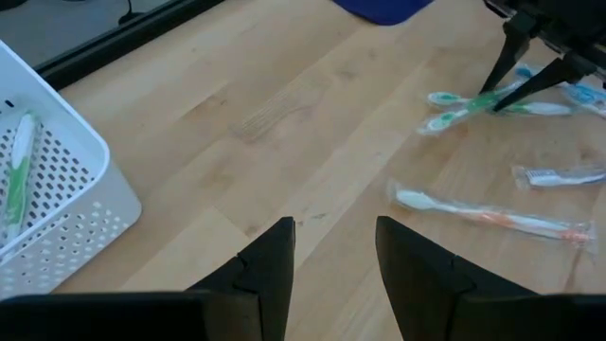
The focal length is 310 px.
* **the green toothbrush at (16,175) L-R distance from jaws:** 25.1 cm to the left
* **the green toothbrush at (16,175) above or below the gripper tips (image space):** above
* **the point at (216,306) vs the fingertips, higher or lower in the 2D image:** lower
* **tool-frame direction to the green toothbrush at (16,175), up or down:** down
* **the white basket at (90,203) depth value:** 18.8 cm
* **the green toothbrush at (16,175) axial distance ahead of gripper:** 13.9 cm
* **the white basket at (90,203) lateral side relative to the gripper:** left
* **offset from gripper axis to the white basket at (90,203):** 14.3 cm to the left and 2.6 cm down
